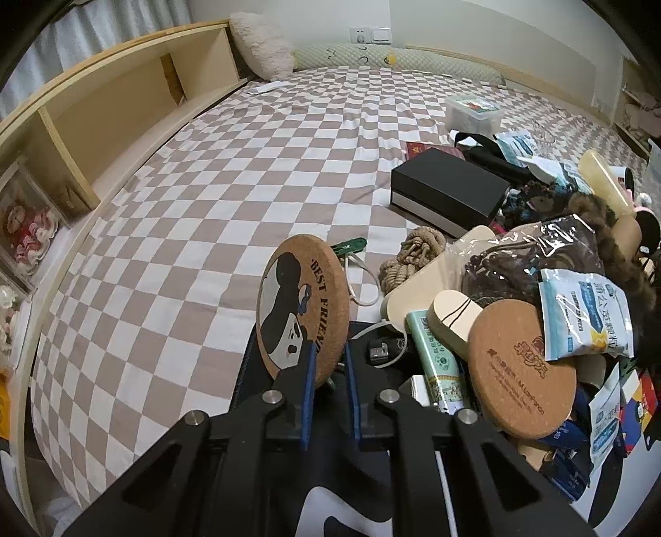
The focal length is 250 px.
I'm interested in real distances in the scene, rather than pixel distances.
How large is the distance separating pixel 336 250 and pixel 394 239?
66 mm

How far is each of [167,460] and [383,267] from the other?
0.653 ft

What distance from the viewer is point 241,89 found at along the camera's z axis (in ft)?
2.074

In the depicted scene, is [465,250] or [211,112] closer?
[465,250]

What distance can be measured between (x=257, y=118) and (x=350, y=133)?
22.7 cm

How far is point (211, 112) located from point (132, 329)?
606mm

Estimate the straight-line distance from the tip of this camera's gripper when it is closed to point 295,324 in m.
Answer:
0.022

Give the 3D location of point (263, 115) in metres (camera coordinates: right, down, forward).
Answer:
(-0.141, -0.371, 0.461)

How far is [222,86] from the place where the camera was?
65.7cm

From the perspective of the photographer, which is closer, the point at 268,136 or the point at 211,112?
the point at 268,136

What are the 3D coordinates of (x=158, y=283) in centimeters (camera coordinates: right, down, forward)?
(-17.8, 0.1, 22.5)

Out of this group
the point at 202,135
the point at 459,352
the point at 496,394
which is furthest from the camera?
the point at 202,135

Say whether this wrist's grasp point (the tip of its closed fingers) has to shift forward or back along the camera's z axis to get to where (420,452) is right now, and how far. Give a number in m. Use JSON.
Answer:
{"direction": "back", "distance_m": 0.079}

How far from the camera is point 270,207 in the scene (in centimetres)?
28.8

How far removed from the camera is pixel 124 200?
0.330 meters

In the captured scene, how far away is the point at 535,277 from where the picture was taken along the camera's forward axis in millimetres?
142

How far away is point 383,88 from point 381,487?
0.823m

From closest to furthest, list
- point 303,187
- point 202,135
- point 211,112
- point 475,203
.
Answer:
point 475,203 → point 303,187 → point 202,135 → point 211,112

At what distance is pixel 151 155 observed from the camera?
40.6 centimetres

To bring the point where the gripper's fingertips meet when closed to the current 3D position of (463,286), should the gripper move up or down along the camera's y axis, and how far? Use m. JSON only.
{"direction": "up", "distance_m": 0.032}

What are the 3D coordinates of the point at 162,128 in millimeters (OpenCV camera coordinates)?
(-462, -433, 500)

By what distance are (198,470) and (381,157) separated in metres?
0.398

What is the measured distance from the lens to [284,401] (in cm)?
7.5

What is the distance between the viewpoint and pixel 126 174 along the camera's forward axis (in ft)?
1.192

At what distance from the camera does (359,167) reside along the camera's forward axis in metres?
0.331

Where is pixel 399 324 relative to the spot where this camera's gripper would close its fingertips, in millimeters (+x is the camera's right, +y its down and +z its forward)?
(49, -7, 36)

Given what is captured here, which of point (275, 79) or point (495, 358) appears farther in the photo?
point (275, 79)
